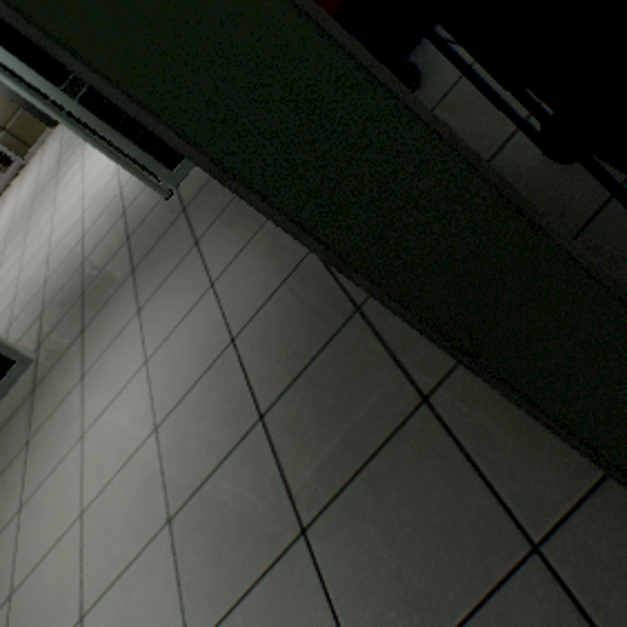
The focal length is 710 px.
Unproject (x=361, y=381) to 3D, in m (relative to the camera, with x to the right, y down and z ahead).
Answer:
(0.13, 0.18, 2.25)

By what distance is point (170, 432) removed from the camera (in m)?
2.94

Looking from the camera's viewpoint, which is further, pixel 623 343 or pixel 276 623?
pixel 276 623

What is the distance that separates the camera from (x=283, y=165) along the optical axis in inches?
32.9

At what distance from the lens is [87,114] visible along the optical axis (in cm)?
409

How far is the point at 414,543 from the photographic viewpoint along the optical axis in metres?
1.84

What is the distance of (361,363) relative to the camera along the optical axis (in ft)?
7.51

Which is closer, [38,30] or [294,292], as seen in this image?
[38,30]

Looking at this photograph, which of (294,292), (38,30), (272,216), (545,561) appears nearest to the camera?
(38,30)

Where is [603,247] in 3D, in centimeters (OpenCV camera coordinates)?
(70, -18, 183)

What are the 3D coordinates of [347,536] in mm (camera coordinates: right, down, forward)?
(75, 546, 1996)

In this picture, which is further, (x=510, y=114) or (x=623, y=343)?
(x=510, y=114)

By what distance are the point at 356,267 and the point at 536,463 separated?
37.2 inches

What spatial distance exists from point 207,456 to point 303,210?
1923 mm

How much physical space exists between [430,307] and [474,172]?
7.7 inches

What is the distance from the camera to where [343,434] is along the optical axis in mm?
2193

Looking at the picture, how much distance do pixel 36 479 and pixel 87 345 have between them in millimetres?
801

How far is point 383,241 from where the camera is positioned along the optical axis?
3.05ft

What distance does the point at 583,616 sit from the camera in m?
1.49

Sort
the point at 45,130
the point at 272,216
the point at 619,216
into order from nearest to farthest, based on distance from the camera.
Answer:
1. the point at 272,216
2. the point at 619,216
3. the point at 45,130

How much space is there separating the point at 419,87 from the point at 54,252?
4.20 meters

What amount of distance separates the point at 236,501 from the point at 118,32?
6.28ft

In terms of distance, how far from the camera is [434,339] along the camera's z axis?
1.10 meters
